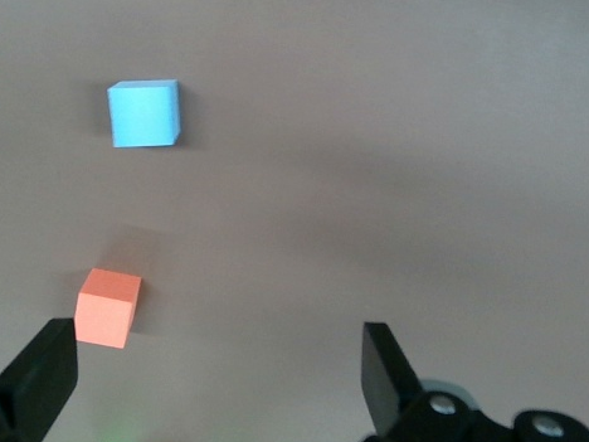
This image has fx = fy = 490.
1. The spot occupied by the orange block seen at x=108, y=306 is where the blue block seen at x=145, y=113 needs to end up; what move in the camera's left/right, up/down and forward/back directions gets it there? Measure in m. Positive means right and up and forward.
(-0.056, -0.213, 0.063)
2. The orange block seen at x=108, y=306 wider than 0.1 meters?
no
